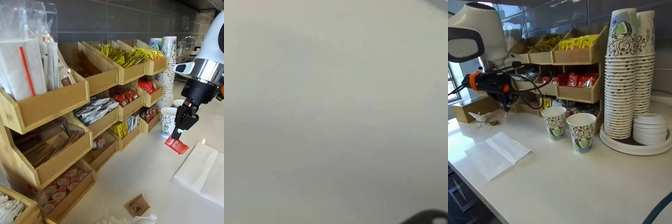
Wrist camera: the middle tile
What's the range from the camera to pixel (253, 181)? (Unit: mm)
287 mm

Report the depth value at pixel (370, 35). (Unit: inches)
9.4 in

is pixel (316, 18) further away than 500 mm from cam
Nope

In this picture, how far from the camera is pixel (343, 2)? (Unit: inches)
9.0 in

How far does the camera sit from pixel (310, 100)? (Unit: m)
0.258 m

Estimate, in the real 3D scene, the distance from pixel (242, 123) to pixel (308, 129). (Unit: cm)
3.6 cm

